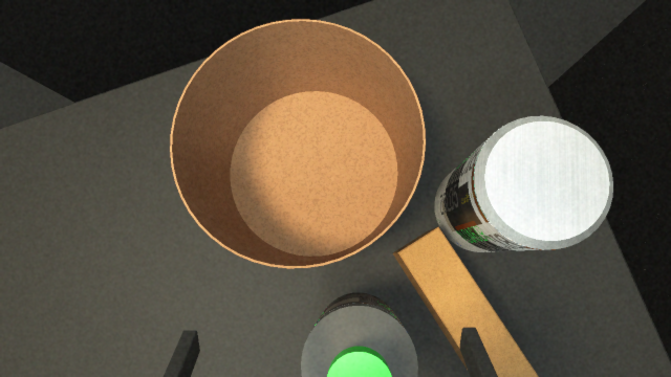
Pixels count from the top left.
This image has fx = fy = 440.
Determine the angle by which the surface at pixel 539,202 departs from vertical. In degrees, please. roughly 90°
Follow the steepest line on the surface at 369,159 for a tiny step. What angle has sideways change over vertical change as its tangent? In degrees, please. roughly 90°
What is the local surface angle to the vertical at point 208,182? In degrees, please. roughly 3°
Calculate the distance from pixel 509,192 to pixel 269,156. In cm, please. roughly 19 cm
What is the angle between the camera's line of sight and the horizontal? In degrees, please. roughly 81°
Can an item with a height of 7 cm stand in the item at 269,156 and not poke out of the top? yes
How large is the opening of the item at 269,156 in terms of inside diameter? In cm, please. roughly 14 cm
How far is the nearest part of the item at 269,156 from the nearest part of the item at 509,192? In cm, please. roughly 2 cm
